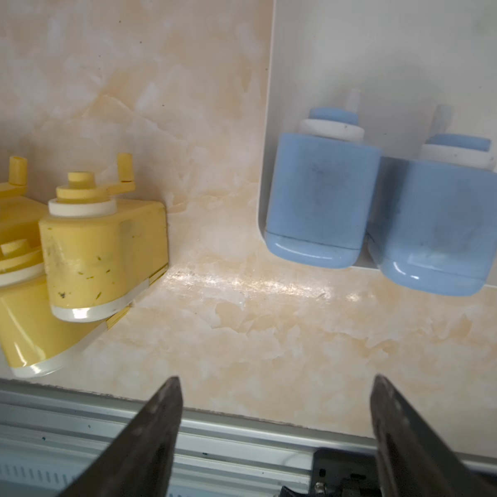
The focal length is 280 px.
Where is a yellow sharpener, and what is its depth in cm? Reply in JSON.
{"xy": [101, 233], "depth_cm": 16.9}
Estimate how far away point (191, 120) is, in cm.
21.9
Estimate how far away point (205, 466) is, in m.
0.304
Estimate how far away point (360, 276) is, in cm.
23.5
